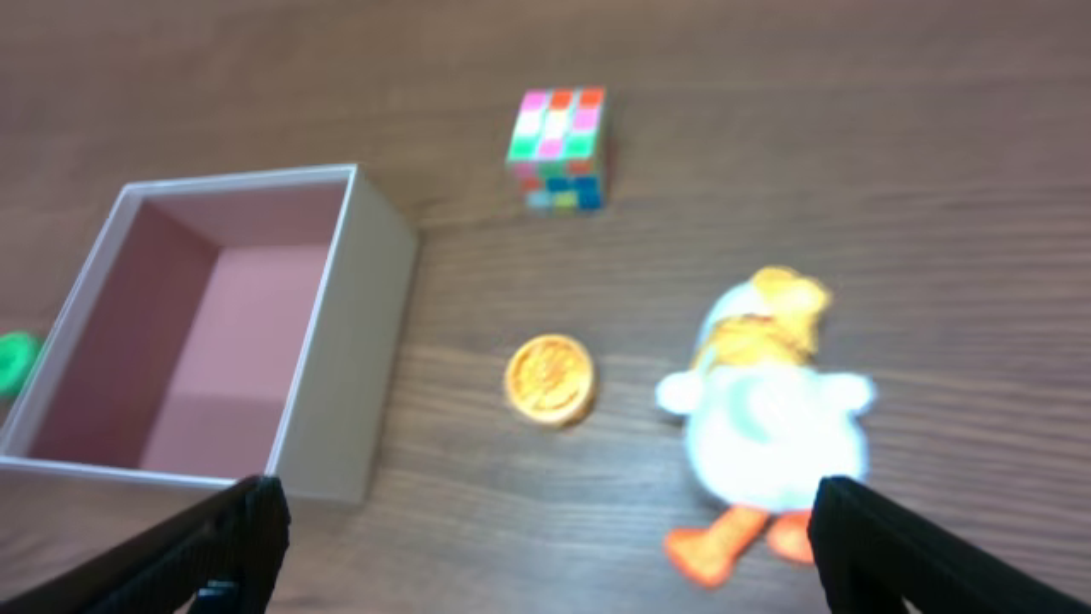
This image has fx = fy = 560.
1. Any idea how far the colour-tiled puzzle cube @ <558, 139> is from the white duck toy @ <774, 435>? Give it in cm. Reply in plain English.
The distance of the colour-tiled puzzle cube @ <558, 139> from the white duck toy @ <774, 435> is about 22.1 centimeters.
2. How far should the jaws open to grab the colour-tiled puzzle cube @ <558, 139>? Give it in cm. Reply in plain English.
The physical width of the colour-tiled puzzle cube @ <558, 139> comes out to 6.1 centimeters.
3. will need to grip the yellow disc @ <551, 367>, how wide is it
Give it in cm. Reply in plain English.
In reality, the yellow disc @ <551, 367> is 5.3 centimeters wide.
